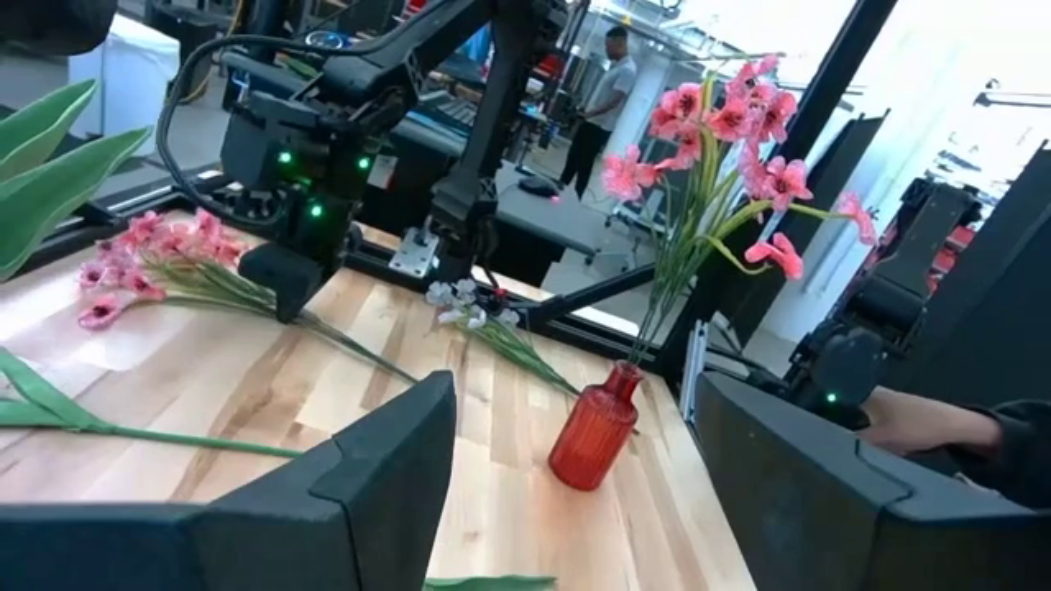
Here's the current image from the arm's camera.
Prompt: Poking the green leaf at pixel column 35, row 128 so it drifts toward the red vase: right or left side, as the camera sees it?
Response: left

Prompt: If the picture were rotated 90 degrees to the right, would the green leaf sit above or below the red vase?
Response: above

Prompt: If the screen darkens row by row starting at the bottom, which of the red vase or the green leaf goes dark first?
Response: the red vase

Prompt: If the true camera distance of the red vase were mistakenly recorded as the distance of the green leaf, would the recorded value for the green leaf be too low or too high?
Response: too high

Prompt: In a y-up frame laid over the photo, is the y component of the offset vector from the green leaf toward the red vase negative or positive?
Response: negative

